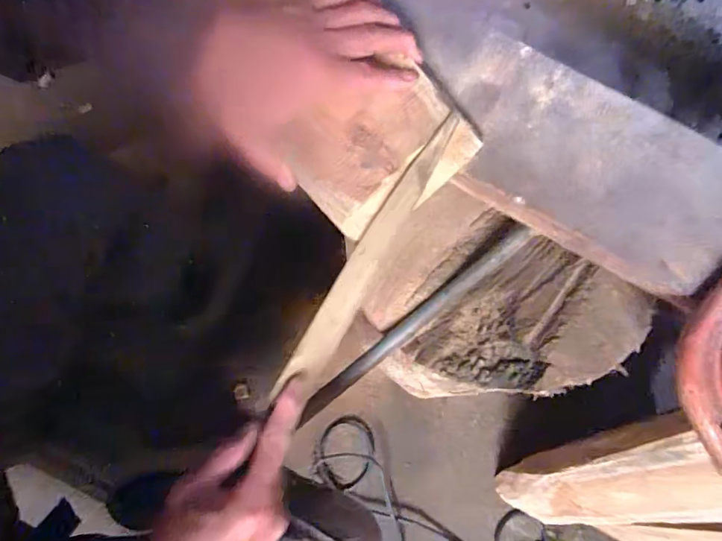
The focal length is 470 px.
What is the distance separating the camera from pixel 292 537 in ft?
1.295

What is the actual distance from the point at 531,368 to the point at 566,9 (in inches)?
36.44

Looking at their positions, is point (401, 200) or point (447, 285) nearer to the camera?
point (401, 200)

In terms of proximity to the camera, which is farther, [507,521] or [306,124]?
[507,521]

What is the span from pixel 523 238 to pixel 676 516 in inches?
14.78

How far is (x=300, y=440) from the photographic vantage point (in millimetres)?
801

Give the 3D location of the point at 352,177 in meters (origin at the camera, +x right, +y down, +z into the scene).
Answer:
(-0.007, -0.071, 0.360)

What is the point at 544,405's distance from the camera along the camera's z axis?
814 millimetres

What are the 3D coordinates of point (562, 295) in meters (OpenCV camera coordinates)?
(0.213, 0.026, 0.499)

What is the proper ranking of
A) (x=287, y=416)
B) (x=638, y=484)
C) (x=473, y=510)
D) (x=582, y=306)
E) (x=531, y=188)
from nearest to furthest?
(x=287, y=416) → (x=531, y=188) → (x=582, y=306) → (x=638, y=484) → (x=473, y=510)

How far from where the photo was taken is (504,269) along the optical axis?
1.860 ft

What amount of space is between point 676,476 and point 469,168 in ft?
1.258

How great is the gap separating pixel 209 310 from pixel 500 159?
36.6 centimetres

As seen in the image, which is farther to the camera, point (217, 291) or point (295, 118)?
point (217, 291)

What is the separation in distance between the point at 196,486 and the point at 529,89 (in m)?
0.423

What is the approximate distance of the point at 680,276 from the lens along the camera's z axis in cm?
40.1

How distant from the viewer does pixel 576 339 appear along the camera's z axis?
471 millimetres

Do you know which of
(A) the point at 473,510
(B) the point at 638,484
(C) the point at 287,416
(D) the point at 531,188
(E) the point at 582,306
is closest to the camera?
(C) the point at 287,416

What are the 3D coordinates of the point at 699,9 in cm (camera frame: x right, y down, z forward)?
(74.3, -57.4, 103.5)

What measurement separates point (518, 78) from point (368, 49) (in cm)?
15.1

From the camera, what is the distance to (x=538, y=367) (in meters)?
0.474

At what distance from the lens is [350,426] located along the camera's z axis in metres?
0.819

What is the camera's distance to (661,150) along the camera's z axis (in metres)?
0.417
